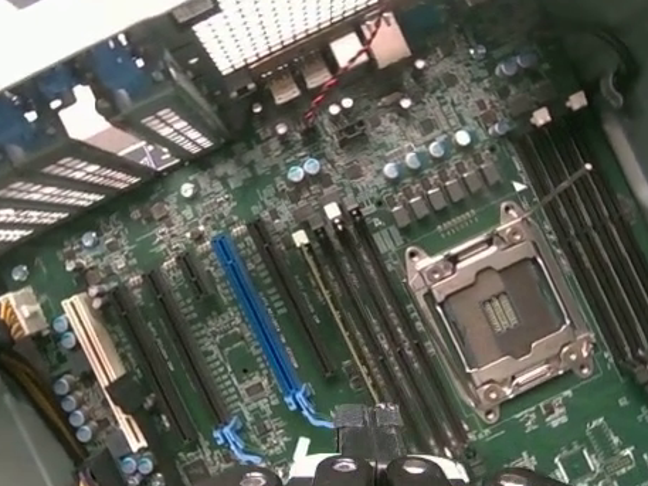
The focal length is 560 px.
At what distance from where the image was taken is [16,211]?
0.782 feet

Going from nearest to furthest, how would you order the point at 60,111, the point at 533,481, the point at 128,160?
the point at 533,481 → the point at 60,111 → the point at 128,160

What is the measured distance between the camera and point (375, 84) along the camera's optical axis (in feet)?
0.969

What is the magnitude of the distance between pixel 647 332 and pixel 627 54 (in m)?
0.144

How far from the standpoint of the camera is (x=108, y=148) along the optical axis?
0.218 m

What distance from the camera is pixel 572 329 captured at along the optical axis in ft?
0.956

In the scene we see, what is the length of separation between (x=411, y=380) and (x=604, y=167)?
0.153m

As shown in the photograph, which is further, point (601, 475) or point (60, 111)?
point (601, 475)

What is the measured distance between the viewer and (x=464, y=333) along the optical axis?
29.4 centimetres

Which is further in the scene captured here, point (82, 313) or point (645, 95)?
point (82, 313)

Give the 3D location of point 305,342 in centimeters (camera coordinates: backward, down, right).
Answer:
(-29.7, 5.3, -1.0)

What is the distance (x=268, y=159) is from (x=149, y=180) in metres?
0.064

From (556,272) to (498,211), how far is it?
45mm

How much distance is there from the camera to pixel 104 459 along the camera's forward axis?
0.951ft

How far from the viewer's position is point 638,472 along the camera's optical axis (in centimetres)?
29.7

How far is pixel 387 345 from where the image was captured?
296mm

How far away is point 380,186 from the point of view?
0.296 m

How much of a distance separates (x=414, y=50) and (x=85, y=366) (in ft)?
0.791

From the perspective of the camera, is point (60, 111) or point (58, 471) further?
point (58, 471)

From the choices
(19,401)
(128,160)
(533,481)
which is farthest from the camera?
(19,401)

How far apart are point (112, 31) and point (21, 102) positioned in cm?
5.8

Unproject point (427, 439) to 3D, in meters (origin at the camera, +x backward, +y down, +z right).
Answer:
(-0.295, 0.104, 0.055)

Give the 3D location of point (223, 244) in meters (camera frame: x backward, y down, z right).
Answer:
(-0.291, 0.001, -0.052)
